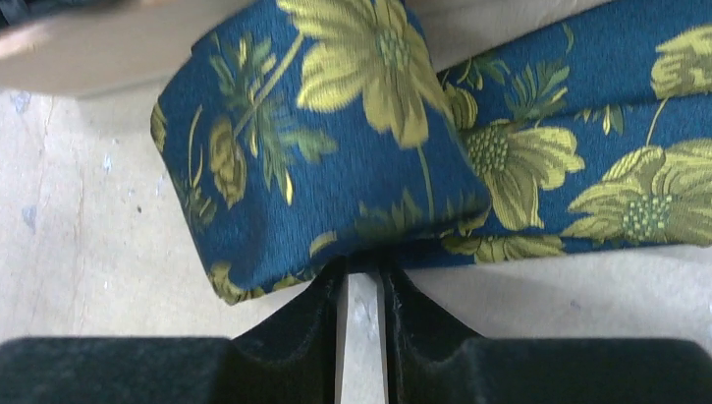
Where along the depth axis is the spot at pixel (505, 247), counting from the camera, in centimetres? 12.5
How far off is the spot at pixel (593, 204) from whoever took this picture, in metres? 0.109
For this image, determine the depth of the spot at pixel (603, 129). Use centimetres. 10.9
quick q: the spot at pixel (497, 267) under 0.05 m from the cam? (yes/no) No.
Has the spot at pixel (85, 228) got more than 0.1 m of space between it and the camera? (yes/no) Yes.
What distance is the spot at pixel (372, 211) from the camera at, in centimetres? 10.0
